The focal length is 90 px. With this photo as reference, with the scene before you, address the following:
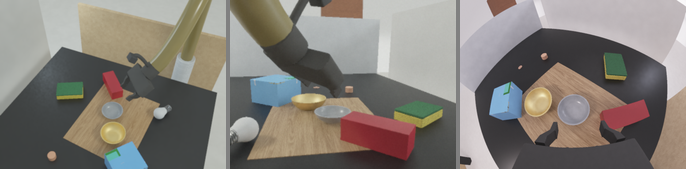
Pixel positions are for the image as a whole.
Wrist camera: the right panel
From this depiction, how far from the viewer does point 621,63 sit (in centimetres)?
28.2

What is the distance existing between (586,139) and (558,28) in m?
0.85

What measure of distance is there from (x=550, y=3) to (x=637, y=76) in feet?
2.57

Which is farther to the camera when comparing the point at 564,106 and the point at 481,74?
the point at 481,74

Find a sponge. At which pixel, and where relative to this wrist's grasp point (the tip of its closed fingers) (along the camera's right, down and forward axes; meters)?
(614, 66), offset (0.132, -0.132, 0.139)

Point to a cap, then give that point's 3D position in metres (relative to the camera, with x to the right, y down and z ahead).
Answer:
(544, 56), at (-0.128, -0.126, 0.376)

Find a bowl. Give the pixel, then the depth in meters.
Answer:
(573, 109), 0.245 meters

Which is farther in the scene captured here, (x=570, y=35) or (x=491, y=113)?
(x=570, y=35)

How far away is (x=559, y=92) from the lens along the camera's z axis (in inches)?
11.27

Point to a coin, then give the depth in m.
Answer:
(520, 67), 0.392 m

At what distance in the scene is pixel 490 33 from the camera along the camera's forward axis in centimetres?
34.3

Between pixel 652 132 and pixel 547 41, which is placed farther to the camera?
pixel 547 41

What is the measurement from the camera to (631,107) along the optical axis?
18.3 cm

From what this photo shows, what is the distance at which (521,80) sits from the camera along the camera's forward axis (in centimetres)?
34.5

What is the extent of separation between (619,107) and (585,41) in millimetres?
369

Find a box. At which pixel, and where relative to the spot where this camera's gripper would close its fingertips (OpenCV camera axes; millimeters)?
[506,102], offset (-206, -19, 70)

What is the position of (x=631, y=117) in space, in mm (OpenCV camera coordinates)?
(138, 79, 169)

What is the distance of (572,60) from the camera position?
14.12 inches

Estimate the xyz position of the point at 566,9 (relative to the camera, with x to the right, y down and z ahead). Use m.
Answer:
(-0.051, -0.549, 0.495)

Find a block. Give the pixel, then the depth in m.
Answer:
(624,114), 0.176 m

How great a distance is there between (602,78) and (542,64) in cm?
25.4

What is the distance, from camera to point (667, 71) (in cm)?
91.6

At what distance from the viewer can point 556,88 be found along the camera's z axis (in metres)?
0.29
